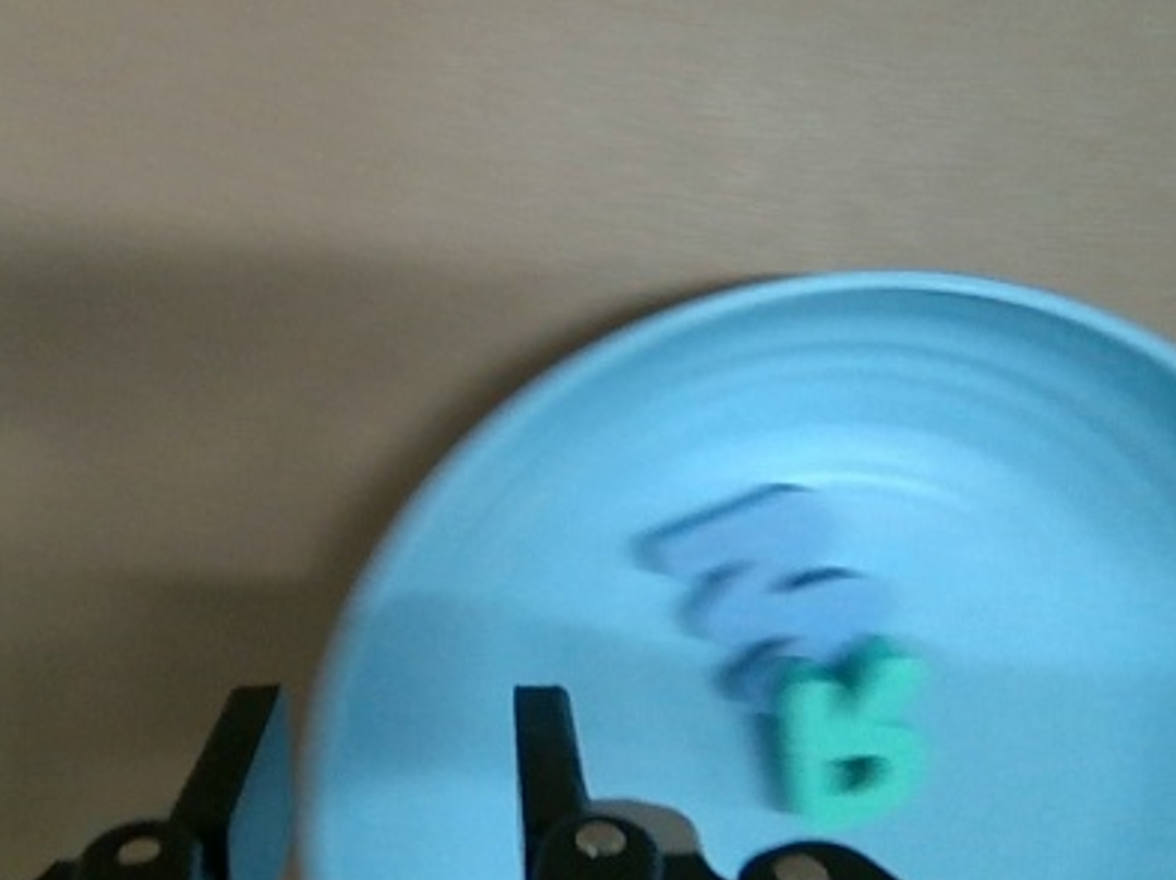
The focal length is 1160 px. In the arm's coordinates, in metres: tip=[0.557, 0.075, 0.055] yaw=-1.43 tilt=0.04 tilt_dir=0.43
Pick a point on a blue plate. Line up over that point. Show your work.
Blue plate: pixel (1141, 604)
Spot straight below the gripper: (416, 637)
Error right in the image ≈ 0.136 m
Error up in the image ≈ 0.001 m
Image right, in the arm's axes = (cos(yaw), sin(yaw)) = (cos(-1.43), sin(-1.43)) = (0.140, -0.990)
Image up, in the arm's axes = (-sin(yaw), cos(yaw)) = (0.990, 0.140)
Move = error right × image right + error up × image up = 0.136 × (0.140, -0.990) + 0.001 × (0.990, 0.140) = (0.020, -0.135) m
Target = tip + move = (0.557, 0.075) + (0.020, -0.135) = (0.577, -0.060) m
Distance to move = √(0.020² + (-0.135)²) = 0.136 m
Lined up already (within 0.02 m)? 0.136 ≥ 0.02, so no
